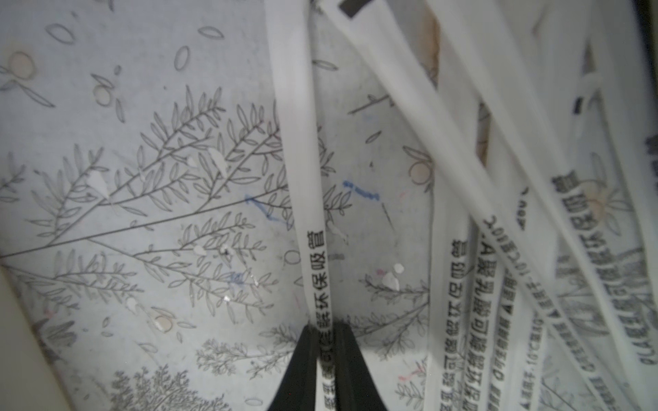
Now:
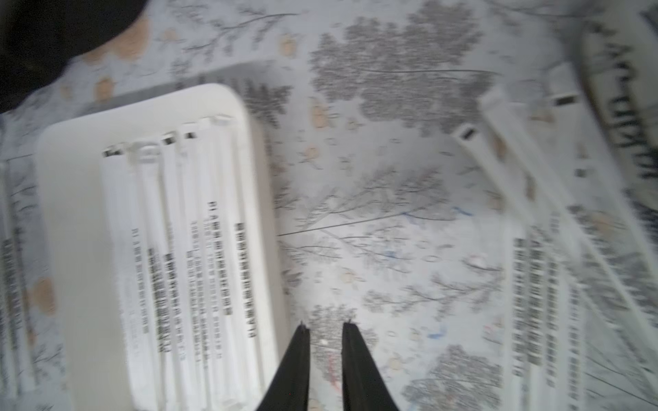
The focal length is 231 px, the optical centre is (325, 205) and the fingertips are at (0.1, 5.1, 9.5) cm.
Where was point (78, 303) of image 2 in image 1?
out of view
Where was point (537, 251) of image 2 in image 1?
[486, 262]
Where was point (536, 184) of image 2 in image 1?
[492, 126]
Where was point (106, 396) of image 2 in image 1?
out of view
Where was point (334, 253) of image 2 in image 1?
[126, 283]
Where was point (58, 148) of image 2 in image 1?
out of view
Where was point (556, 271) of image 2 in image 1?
[512, 292]
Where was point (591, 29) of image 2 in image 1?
out of view
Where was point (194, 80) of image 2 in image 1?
out of view
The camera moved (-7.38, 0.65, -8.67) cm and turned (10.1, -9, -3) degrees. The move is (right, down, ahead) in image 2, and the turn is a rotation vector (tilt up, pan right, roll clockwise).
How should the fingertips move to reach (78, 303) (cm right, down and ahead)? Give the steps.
Same point in image 1: out of view, so can't triangulate
Depth ≈ 19.4 cm
Right of the camera ≈ -20.8 cm
Down from the camera ≈ 7.7 cm
From the fingertips = (right, down, depth) - fingertips = (-20.8, 7.7, 19.4) - (0.1, 5.1, 9.5) = (-20.9, 2.6, 9.9) cm
Is that point where the fingertips would close? no
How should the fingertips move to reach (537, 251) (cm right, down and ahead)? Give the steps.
Same point in image 1: (486, 262)
Lens distortion: small
Corrected for the turn = (486, 262) rotated by (-10.1, 9, 3) degrees = (557, 331)
Shift in y = 331 - 251 = 80 px
Pixels from centre = 331 - 205 = 126 px
Depth = (focal length · move down - pixels from centre · move ahead) / shift = (231 · 0.65 - 126 · (-8.67)) / 80 = (150.15 - (-1092.42)) / 80 = 1242.57 / 80 = 15.5 cm
Right of the camera ≈ 14.2 cm
Down from the camera ≈ 2.9 cm
From the fingertips = (right, down, depth) - fingertips = (14.2, 2.9, 15.5) - (0.1, 5.1, 9.5) = (14.1, -2.2, 6.0) cm
Is that point where the fingertips would close? no
